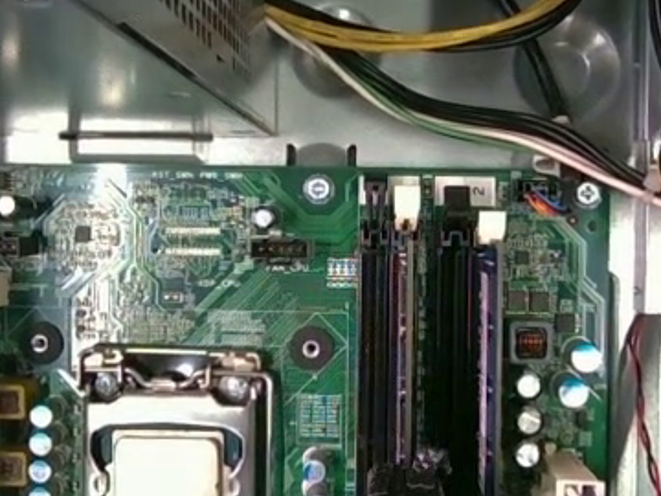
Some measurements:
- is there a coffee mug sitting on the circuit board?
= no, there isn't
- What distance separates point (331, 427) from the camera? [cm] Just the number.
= 20.0
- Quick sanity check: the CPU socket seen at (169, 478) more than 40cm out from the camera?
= no
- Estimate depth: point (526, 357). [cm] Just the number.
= 18.9
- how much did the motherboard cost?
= can't tell from the photo
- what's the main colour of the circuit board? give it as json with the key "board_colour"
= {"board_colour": "green"}
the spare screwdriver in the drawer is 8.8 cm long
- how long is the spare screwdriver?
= 8.8 cm
